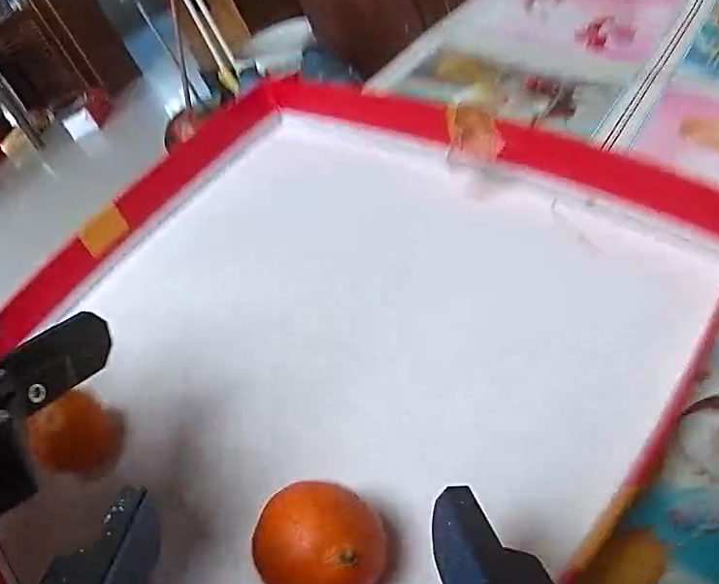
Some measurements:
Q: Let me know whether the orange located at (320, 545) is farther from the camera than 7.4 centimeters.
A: Yes.
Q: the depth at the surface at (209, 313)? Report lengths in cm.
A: 24.2 centimeters.
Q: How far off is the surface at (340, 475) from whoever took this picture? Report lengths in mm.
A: 174 millimeters.
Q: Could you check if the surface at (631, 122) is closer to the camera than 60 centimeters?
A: Yes.
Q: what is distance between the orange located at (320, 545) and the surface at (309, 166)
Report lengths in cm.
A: 20.7 centimeters.
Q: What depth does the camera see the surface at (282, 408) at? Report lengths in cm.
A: 19.7 centimeters.
